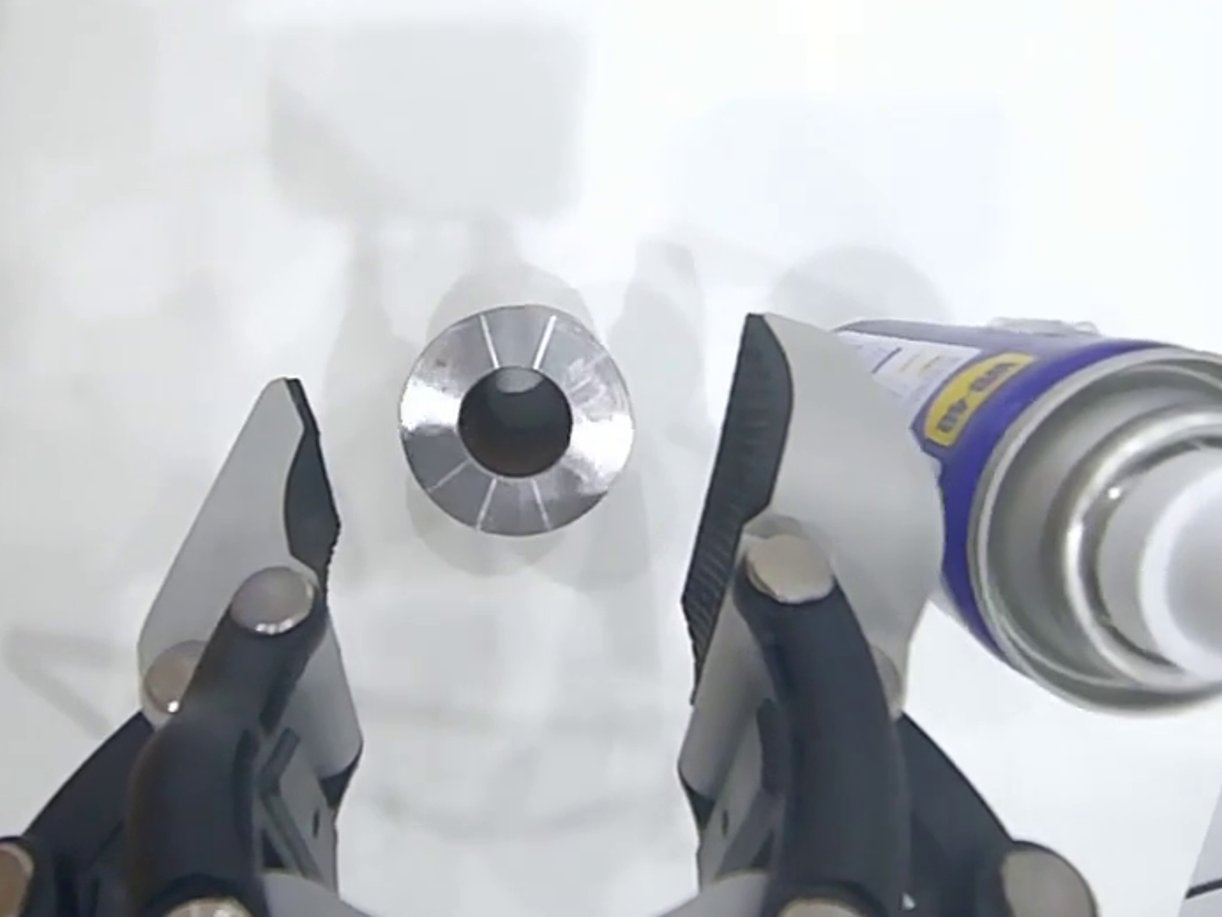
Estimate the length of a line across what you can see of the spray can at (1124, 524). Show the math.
Actual size ≈ 4.2 cm
Opposite edges: (1124, 340), (1124, 705)
Apparent size = 705 − 340 = 365 px
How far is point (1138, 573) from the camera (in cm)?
8.4
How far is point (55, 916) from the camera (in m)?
0.07
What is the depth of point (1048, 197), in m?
0.18
